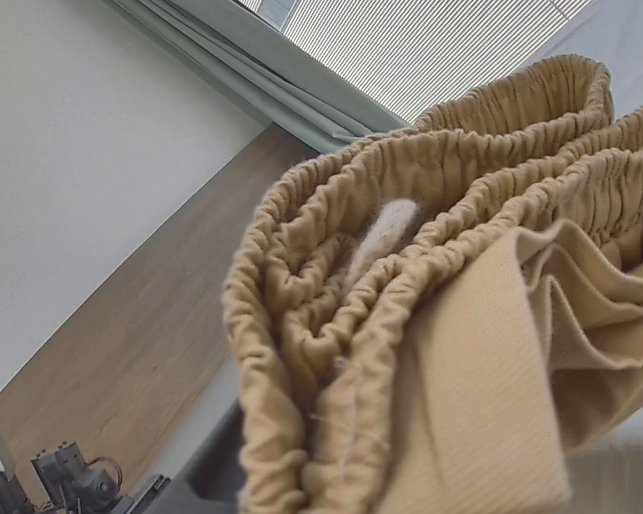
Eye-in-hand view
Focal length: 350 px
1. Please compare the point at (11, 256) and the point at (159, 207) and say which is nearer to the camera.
the point at (11, 256)
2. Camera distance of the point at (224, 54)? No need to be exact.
112 cm
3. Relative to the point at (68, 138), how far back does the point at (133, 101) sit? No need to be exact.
15 cm
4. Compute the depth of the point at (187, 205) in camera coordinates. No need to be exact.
107 cm
